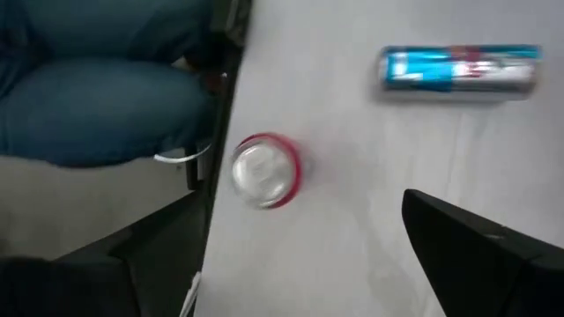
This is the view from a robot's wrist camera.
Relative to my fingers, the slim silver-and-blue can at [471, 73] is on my right.
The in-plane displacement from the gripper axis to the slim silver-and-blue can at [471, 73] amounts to 16.4 cm right and 3.8 cm up.
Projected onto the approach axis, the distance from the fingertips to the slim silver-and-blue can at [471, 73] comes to 17.4 cm.
